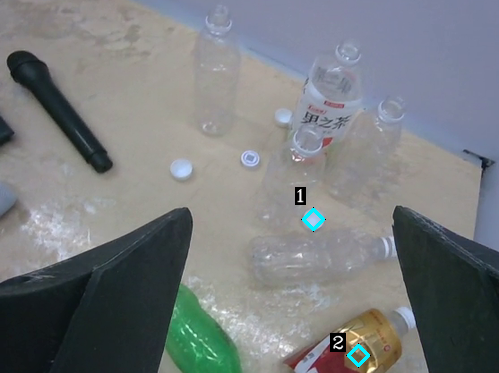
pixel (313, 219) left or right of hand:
right
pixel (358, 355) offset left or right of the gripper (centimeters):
right 7.8
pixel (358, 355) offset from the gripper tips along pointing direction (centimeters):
1.6
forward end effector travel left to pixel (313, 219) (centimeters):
20.3
